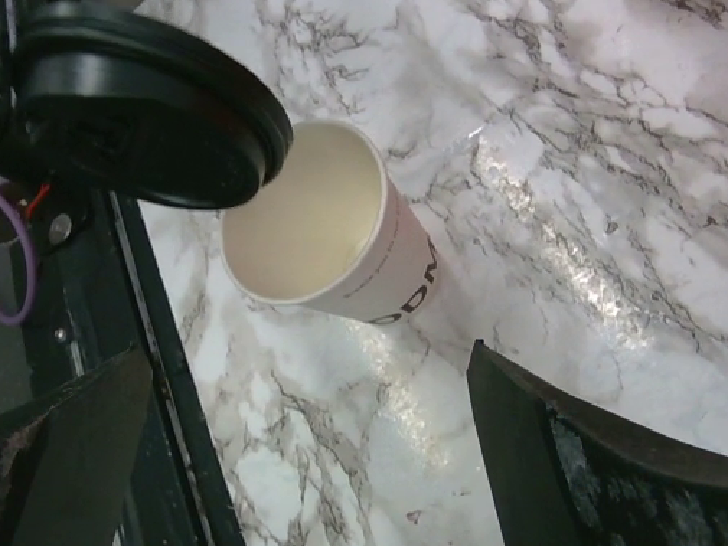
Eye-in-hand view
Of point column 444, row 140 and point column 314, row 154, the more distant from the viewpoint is point column 444, row 140.
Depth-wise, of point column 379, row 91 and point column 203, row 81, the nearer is point column 203, row 81.
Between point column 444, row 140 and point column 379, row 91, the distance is 3 inches.
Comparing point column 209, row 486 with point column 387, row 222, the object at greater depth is point column 209, row 486.
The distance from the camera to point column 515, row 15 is 14 inches.
